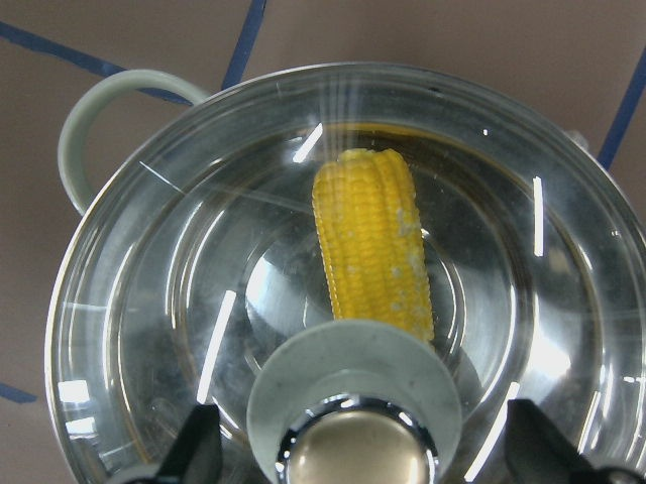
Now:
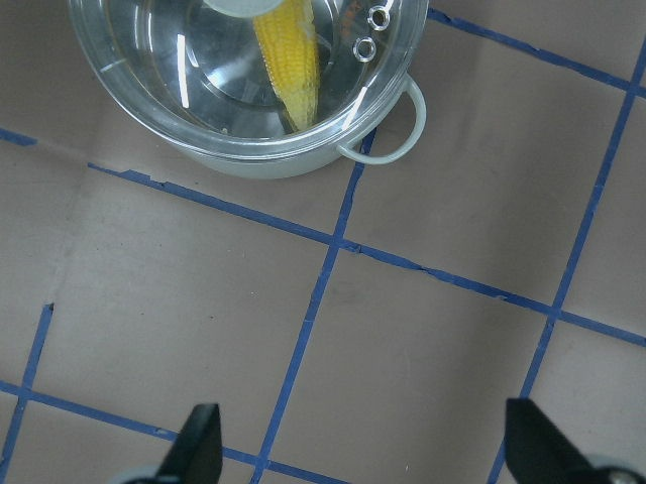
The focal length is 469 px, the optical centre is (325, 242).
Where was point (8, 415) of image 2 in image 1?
out of view
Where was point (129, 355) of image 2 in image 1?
out of view
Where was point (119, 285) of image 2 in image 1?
out of view
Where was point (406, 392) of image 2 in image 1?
out of view
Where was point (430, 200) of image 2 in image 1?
out of view
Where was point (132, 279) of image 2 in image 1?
out of view
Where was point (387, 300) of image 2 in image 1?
out of view
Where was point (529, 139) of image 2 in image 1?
out of view
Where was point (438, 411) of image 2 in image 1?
out of view
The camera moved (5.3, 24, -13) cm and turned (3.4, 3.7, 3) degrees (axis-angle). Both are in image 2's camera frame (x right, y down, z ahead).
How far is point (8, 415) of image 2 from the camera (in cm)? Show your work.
In image 1: out of view, so can't triangulate
Estimated depth ~ 45.6 cm
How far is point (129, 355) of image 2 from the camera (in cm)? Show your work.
In image 1: out of view, so can't triangulate
Estimated depth ~ 46.0 cm
